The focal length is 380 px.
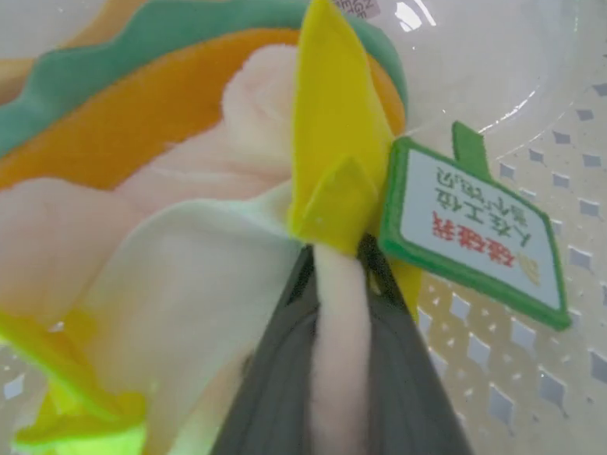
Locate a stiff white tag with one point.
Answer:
(474,238)

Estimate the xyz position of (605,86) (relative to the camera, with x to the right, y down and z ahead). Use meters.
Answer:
(0.102, -0.049, 0.116)

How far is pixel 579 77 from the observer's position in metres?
0.124

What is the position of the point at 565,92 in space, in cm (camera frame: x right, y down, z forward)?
(9.7, -5.0, 12.8)

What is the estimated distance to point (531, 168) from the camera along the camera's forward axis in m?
0.130

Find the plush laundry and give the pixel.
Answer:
(167, 147)

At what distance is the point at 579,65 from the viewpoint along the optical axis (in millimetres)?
124

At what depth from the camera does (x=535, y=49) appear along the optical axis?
0.442 ft

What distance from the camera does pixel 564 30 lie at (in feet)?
0.414

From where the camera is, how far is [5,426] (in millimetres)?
127

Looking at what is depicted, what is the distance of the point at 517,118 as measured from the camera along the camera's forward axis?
14.3 cm

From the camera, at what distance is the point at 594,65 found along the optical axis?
0.119 m
